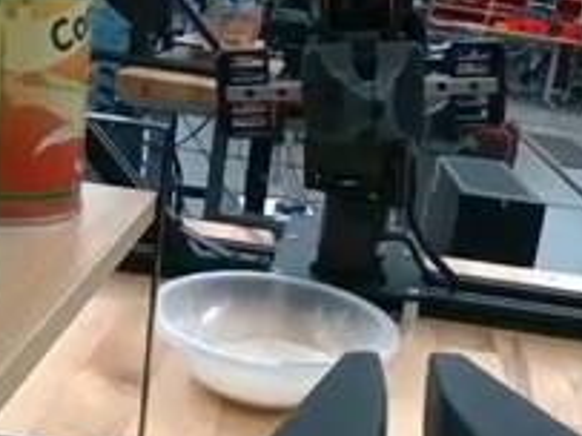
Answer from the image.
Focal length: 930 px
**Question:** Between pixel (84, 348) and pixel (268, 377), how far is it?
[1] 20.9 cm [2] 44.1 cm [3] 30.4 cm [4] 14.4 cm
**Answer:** [4]

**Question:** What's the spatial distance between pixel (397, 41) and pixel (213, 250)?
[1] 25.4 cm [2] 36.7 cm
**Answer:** [1]

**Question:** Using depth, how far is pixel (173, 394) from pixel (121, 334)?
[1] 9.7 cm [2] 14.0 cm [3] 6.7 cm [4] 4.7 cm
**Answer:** [1]

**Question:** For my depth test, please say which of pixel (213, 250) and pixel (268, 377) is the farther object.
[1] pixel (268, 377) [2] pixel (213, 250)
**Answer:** [2]

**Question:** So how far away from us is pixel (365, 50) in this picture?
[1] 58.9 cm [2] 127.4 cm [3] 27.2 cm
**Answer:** [1]

